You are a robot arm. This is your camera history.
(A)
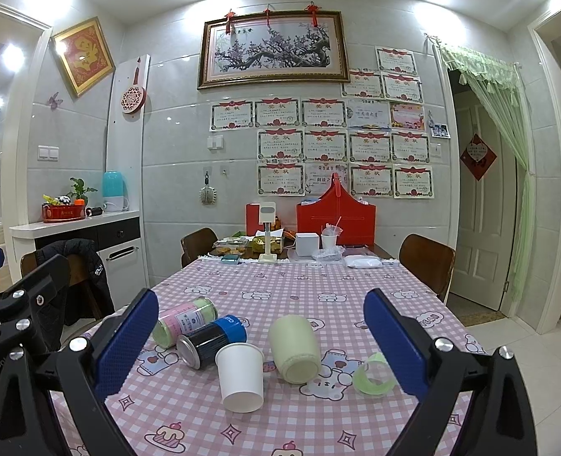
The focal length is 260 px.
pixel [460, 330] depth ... 43 cm
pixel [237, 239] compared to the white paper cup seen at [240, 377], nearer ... the white paper cup seen at [240, 377]
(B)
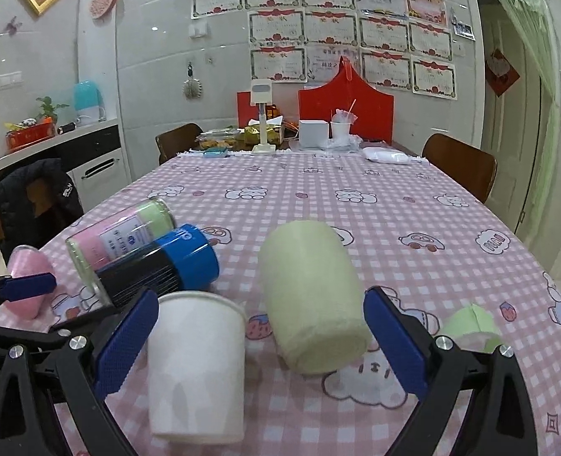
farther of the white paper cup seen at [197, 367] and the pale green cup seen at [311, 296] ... the pale green cup
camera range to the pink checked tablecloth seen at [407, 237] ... 33 cm
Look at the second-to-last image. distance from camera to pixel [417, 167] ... 138 cm
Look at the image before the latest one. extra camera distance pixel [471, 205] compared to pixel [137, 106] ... 50 cm
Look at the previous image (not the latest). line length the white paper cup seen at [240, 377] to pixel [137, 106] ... 179 cm
